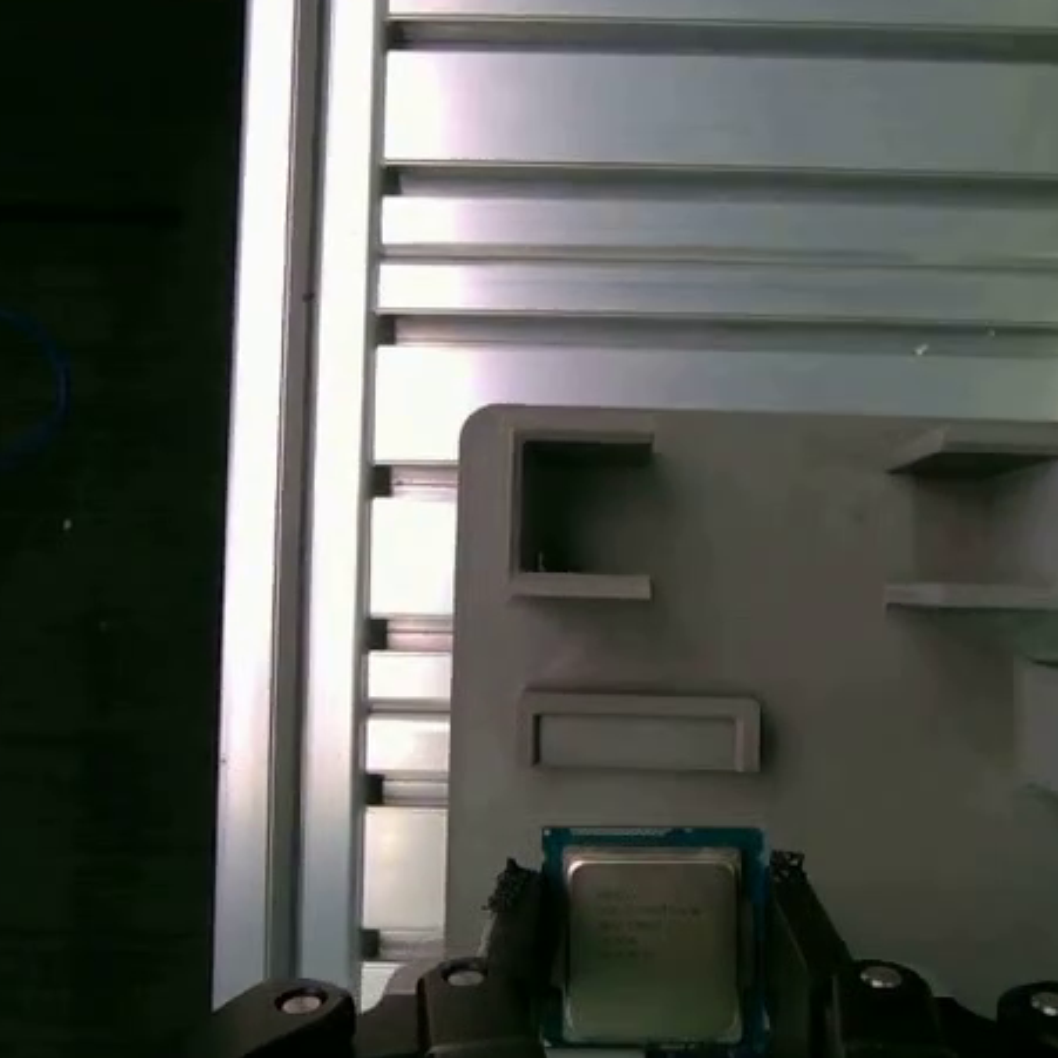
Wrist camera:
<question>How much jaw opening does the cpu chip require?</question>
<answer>2.7 cm.</answer>
